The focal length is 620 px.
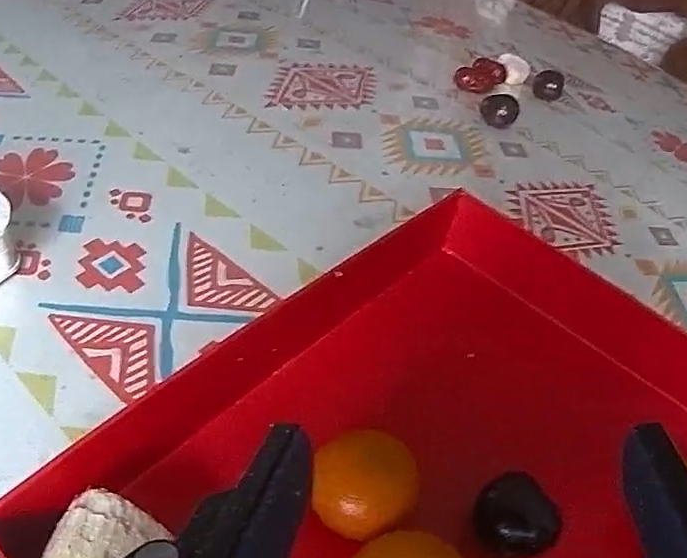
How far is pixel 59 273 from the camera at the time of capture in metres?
0.24

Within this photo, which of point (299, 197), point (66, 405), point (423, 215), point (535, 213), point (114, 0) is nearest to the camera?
point (66, 405)

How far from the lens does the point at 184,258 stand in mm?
261

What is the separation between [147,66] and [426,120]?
0.634 feet

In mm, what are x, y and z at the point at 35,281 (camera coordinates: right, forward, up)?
(-131, 236, -1)

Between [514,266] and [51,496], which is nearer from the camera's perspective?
[51,496]

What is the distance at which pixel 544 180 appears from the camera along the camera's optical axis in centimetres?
36.6

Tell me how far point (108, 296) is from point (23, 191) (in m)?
0.09

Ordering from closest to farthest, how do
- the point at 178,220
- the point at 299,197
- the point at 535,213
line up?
the point at 178,220 → the point at 299,197 → the point at 535,213

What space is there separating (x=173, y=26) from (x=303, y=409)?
35.2 centimetres

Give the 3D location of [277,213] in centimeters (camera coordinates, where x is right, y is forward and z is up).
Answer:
(-3.2, 29.5, 3.1)

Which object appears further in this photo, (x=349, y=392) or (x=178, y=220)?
(x=178, y=220)

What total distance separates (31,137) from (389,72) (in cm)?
26.0

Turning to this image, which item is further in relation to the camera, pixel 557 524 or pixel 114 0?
pixel 114 0

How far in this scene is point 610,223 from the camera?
34.2cm

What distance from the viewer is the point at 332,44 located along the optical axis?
0.46 meters

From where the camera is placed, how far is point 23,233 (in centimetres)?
25.4

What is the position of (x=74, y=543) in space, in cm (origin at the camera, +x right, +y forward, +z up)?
(-6.8, 13.0, -6.2)

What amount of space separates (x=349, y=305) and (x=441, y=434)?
0.06 m

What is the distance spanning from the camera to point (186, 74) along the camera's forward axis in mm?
384

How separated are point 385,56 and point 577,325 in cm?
29.4

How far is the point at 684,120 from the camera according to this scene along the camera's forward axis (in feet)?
1.68

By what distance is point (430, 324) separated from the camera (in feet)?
0.82
